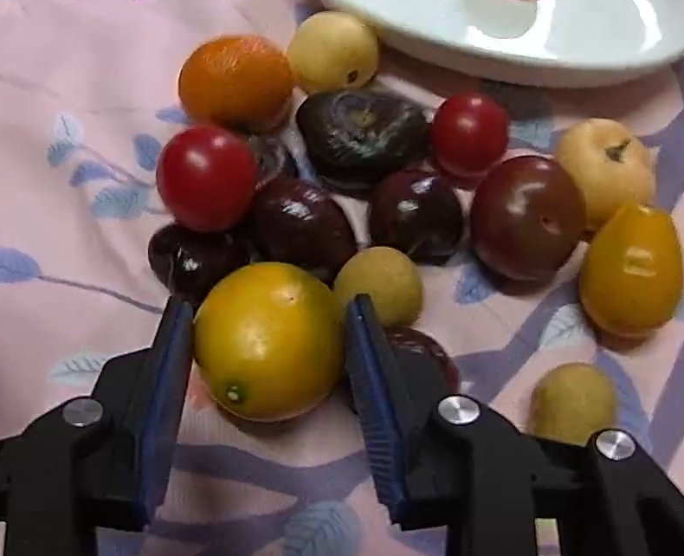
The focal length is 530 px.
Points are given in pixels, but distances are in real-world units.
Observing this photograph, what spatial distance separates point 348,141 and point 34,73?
18.0 cm

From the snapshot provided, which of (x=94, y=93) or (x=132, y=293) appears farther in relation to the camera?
(x=94, y=93)

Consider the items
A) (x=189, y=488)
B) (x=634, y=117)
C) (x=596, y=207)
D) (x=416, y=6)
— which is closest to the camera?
(x=189, y=488)

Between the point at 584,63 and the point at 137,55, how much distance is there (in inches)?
8.36

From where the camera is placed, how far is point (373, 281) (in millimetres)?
147

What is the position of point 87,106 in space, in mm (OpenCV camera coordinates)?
(-117, -77, 217)

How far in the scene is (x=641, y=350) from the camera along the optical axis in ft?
0.540

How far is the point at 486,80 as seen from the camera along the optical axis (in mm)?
228

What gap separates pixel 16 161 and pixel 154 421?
0.581ft

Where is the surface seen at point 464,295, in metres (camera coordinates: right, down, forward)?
(0.041, 0.007, 0.177)

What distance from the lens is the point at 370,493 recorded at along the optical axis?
0.134 m

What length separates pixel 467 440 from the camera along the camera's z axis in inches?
3.01

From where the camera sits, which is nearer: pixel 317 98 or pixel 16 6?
pixel 317 98

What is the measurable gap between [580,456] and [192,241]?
122 mm

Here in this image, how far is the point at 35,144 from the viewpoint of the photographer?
0.667ft

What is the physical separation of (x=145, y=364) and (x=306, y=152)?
0.117m

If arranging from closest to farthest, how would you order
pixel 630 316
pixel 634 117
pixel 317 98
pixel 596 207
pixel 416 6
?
pixel 630 316
pixel 596 207
pixel 317 98
pixel 634 117
pixel 416 6

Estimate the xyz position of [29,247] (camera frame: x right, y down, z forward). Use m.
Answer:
(-0.114, -0.008, 0.173)

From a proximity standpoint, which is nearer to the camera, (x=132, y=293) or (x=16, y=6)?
(x=132, y=293)

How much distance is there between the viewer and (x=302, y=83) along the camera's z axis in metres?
0.213

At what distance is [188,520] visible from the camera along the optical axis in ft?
0.397

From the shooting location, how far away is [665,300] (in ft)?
0.481
